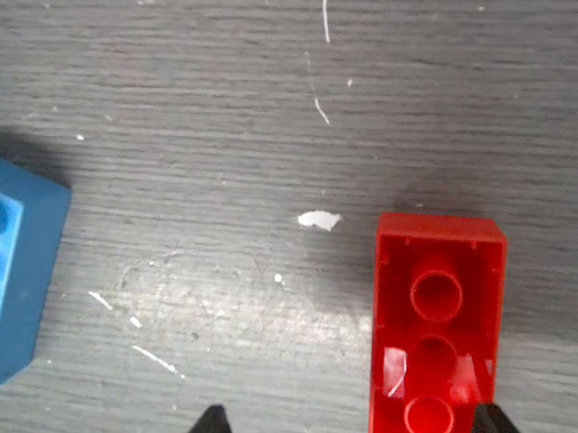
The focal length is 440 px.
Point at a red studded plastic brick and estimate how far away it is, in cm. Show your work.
Pixel: (442, 256)
Edges: (373, 344), (496, 353)
Span in pixels = √((496 - 373)² + (353 - 344)²) = 123 px
True span ≈ 3.1 cm
Distance from the camera = focal length · true span / span in pixels = 440 · 3.1 / 123 = 11.1 cm
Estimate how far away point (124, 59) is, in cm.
13.3
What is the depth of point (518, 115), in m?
0.12
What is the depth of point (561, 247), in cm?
12.7
